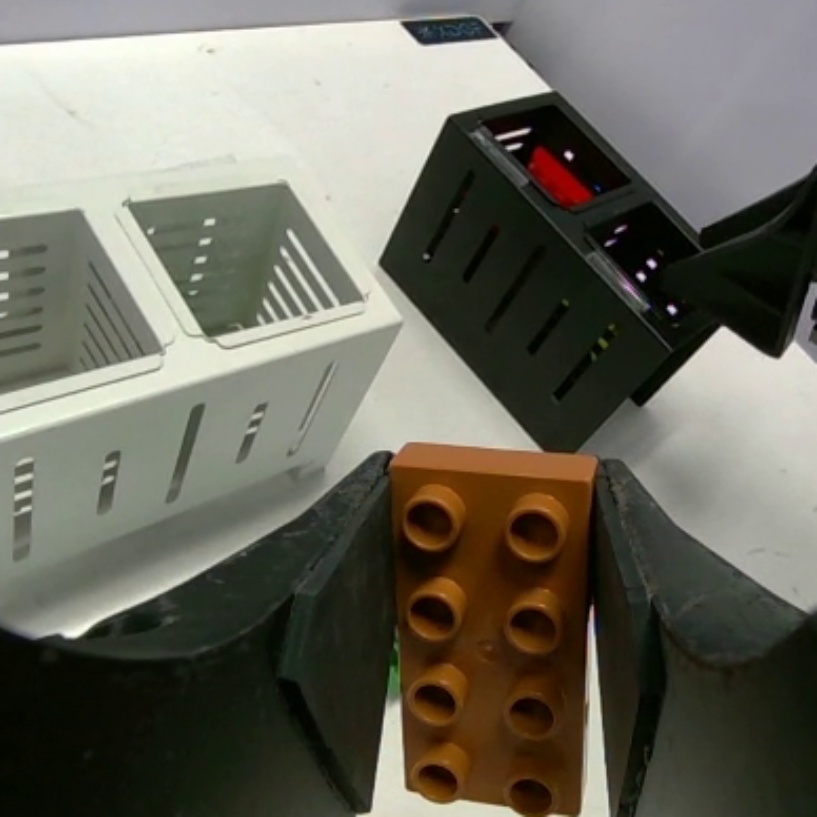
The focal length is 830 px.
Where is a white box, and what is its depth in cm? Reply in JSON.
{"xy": [118, 386], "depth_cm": 28.7}
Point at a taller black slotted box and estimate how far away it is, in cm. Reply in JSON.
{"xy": [531, 243], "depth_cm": 47.4}
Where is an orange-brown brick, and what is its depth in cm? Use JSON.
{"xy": [489, 521], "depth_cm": 13.0}
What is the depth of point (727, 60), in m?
0.760
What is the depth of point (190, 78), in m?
0.587
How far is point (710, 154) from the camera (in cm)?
80.2
